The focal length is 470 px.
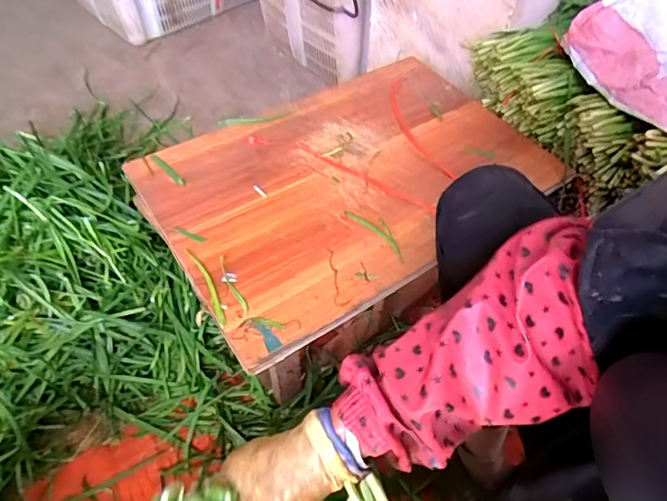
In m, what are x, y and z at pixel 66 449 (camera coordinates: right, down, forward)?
(-0.391, 0.292, 0.717)

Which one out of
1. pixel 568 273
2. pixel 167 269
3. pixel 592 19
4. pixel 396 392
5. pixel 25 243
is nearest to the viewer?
pixel 568 273

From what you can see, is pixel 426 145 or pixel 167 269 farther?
pixel 167 269

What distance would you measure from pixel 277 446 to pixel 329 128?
50.8 centimetres

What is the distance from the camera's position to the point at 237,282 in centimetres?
56.1

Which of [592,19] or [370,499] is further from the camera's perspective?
[592,19]

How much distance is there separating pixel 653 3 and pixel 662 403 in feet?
2.039

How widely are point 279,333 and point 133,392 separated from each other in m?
0.362

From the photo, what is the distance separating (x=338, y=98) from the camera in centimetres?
76.1

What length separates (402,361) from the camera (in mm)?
339

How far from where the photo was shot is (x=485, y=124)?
0.728 meters

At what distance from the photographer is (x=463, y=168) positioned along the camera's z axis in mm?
664

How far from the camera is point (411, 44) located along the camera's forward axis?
920 mm

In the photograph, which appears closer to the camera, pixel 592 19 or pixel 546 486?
pixel 546 486

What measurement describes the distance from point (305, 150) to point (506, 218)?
0.329m

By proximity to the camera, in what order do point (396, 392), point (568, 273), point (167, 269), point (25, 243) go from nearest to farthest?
point (568, 273) → point (396, 392) → point (25, 243) → point (167, 269)

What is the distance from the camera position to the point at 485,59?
718mm

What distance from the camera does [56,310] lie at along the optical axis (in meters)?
0.730

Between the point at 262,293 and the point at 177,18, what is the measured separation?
1.070 metres

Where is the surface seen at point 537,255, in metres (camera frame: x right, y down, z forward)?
(0.141, 0.003, 0.316)

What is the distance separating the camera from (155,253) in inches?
33.01

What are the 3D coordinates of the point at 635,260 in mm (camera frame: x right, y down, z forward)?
(142, 4, 213)

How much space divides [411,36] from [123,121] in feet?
2.278
